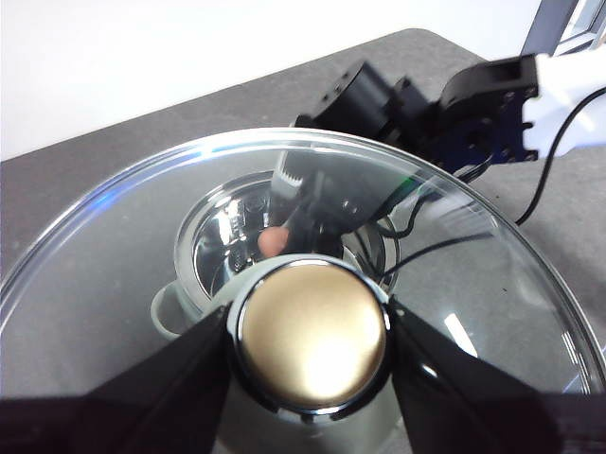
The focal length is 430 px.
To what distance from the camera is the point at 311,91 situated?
0.932m

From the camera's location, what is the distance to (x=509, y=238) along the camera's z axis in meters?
0.191

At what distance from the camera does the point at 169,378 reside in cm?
8.5

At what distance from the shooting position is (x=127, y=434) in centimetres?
6.6

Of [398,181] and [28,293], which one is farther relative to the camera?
[398,181]

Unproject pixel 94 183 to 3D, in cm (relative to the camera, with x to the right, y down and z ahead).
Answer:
(-35.2, -7.3, 70.5)

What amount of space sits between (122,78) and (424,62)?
2.252 feet

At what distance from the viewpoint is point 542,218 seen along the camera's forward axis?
0.700 meters

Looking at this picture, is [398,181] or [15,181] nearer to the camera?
[398,181]

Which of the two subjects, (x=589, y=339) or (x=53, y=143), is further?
(x=53, y=143)

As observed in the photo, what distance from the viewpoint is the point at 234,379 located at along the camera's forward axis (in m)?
0.116

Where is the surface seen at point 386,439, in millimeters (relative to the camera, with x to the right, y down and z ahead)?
(24, 66, 133)

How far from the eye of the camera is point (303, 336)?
10.4cm

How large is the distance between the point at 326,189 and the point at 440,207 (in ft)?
0.185

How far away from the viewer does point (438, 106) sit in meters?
0.334

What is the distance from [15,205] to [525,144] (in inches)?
27.53

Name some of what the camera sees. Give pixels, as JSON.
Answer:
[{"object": "lid", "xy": [143, 246]}]

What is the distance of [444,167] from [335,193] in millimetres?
168
